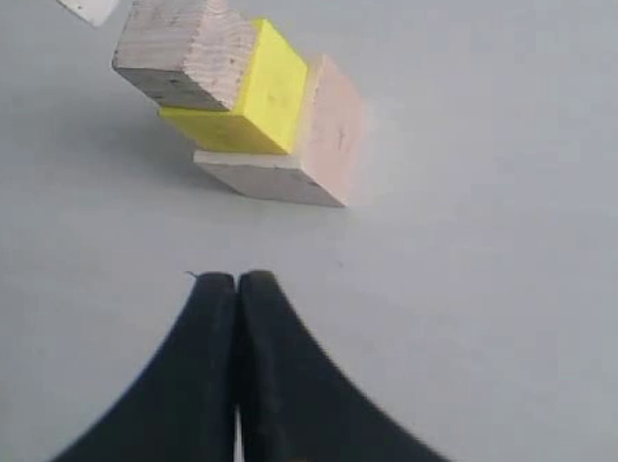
The camera sees the grainy wood cube @ <183, 52> at a depth of 0.325 m.
The lateral offset of the grainy wood cube @ <183, 52> from the gripper fingertips is 0.021 m left.
To be level with the yellow cube @ <259, 124>, the gripper must still advance 0.249 m.
With the gripper as reference, the yellow cube @ <259, 124> sits to the right.
